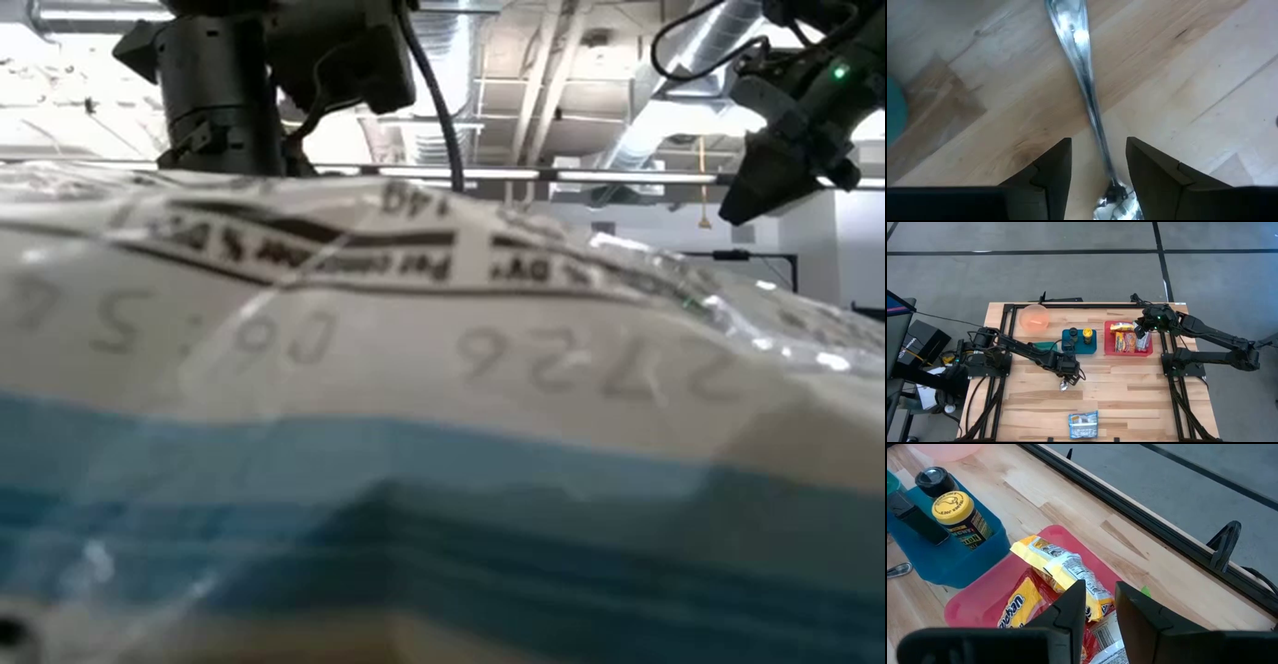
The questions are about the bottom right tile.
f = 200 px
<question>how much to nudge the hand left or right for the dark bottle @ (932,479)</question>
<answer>9.0 inches left</answer>
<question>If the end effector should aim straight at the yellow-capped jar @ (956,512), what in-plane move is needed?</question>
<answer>6.7 inches left and 0.7 inches up</answer>
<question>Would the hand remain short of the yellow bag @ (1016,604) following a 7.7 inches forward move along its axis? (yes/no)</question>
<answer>no</answer>
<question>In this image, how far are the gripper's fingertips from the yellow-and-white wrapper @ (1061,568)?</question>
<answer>3.7 inches</answer>
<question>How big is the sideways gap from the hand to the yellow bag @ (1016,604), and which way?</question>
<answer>3.3 inches left</answer>
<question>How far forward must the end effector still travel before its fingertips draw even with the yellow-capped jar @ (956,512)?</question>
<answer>6.1 inches</answer>
